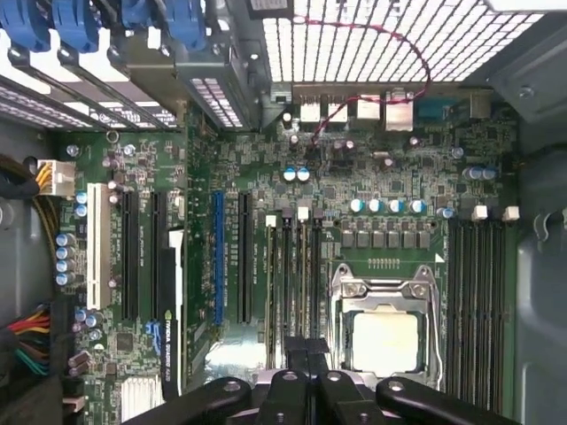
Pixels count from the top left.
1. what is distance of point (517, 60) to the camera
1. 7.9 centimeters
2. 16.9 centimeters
2. 16.9 centimeters
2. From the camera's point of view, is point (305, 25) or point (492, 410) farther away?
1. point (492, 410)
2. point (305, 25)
1. point (492, 410)
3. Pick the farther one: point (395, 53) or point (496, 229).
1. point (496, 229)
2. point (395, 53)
1. point (496, 229)
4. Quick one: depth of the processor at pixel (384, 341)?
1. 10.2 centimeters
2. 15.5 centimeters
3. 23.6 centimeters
3. 23.6 centimeters
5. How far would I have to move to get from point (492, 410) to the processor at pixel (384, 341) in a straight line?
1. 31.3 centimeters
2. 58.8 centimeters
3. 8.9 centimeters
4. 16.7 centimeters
3. 8.9 centimeters
